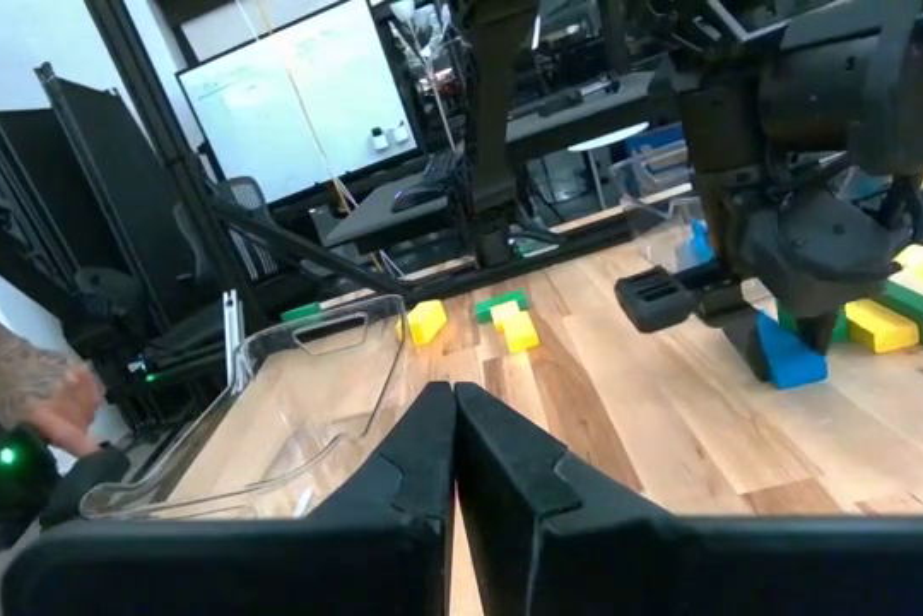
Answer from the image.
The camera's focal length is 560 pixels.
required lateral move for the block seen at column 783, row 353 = Right.
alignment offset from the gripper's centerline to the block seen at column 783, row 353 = 0.235 m to the right and 0.098 m down.
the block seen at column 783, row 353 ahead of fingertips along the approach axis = 0.233 m.
